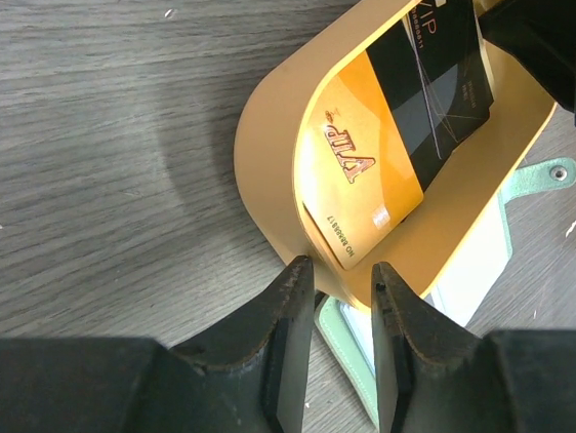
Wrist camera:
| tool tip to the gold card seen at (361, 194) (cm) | 5 |
